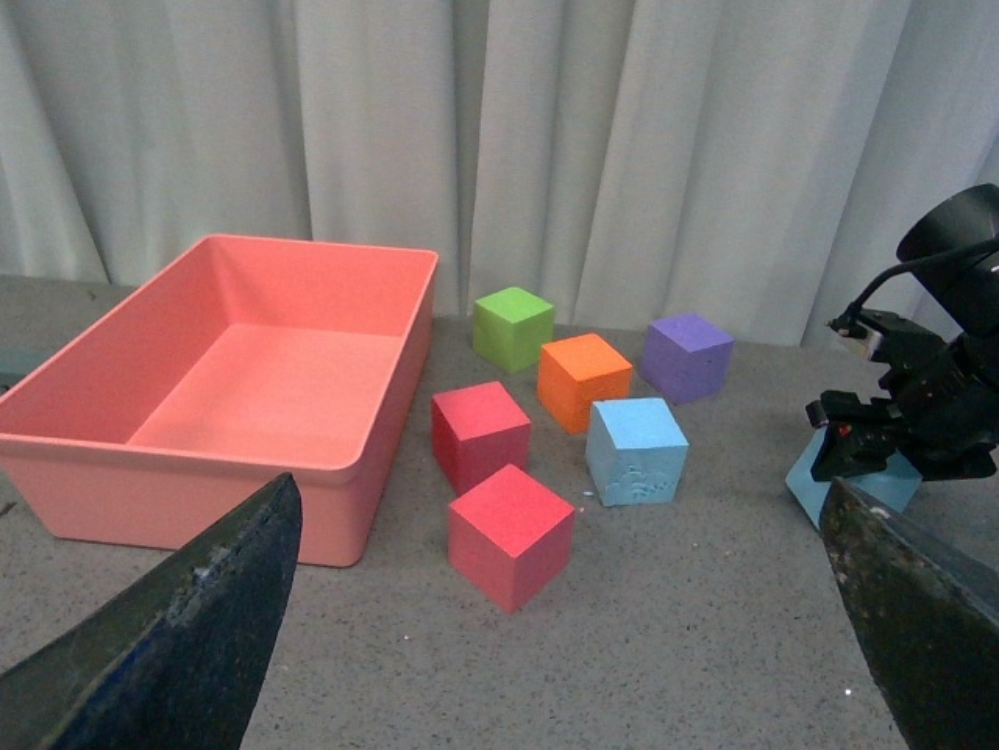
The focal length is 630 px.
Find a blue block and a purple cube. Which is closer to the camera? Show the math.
Blue block: pixel (636, 444), depth ≈ 46.0 cm
Purple cube: pixel (689, 352), depth ≈ 57.5 cm
Compare the depths: 46.0 < 57.5
Closer to the camera: blue block
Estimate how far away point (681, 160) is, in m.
0.601
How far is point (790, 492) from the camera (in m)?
0.513
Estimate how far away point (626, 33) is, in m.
0.566
